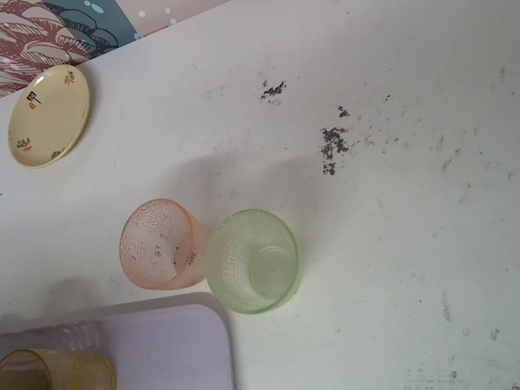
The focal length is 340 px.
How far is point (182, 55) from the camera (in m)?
0.44
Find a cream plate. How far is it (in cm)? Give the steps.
Pixel: (51, 112)
Edge pixels: (26, 165), (73, 67)
Span in the image = √((73 − 26)² + (165 − 67)²) = 109 px
Physical span ≈ 15.0 cm
Distance = focal length × physical span / span in the image = 340 × 15.0 / 109 = 46.8 cm
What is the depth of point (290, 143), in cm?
35.1
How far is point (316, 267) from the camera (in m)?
0.31
